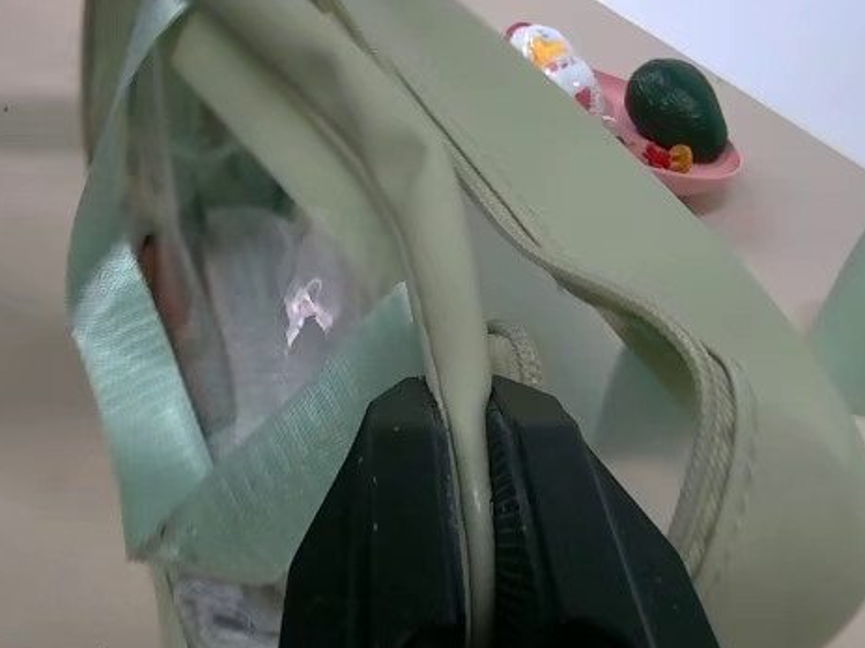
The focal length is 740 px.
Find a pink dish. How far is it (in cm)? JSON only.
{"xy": [705, 176], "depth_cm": 51.7}
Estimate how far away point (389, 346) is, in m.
0.10
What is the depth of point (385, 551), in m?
0.07
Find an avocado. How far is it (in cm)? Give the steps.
Pixel: (673, 105)
Edge pixels: (628, 81), (727, 130)
Size in the image = sqrt((727 - 628)^2 + (130 - 81)^2) = 110 px
Physical size ≈ 8.0 cm
Depth = focal length * physical size / size in the image = 740 * 8.0 / 110 = 53.8 cm
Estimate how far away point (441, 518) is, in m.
0.07
